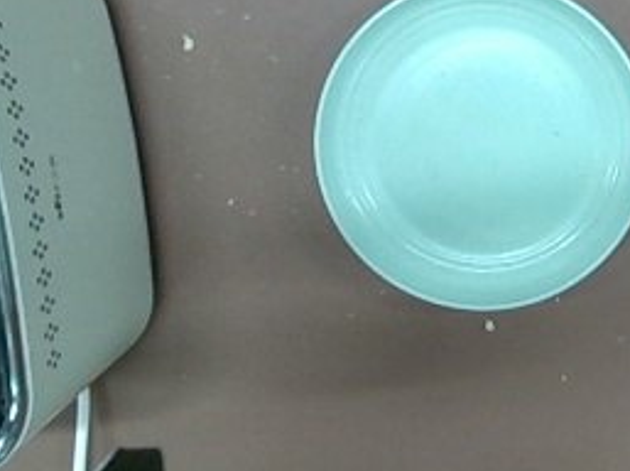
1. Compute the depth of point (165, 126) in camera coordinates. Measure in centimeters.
61.0 centimeters, roughly.
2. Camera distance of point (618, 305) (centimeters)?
58.2 centimeters or so.
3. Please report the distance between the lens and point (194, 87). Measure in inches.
It's roughly 23.6 inches from the lens.
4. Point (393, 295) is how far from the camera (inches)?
23.9 inches, roughly.
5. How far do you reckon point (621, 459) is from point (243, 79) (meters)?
That's roughly 0.338 meters.
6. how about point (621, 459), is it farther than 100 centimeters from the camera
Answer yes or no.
No
